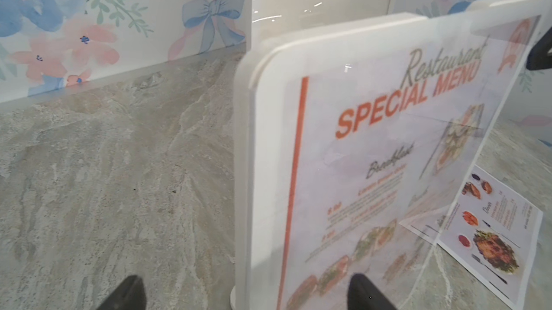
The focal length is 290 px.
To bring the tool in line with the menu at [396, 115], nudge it right.
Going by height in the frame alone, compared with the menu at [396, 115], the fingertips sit lower.
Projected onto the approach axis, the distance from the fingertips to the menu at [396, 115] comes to 2 in.
